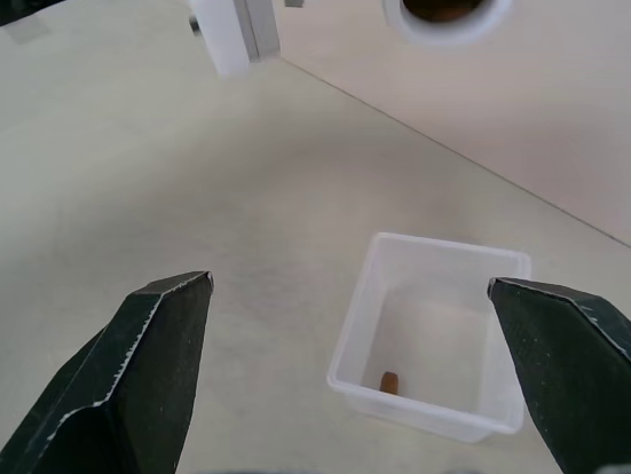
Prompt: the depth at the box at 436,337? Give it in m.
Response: 0.268 m

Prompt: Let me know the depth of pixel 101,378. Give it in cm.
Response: 6.0 cm

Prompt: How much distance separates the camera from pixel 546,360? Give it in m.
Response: 0.080 m

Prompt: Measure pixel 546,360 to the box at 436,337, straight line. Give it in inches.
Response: 7.7 in

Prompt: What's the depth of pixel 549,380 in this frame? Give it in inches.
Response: 3.1 in

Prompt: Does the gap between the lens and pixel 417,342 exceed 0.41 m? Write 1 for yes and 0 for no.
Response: 0

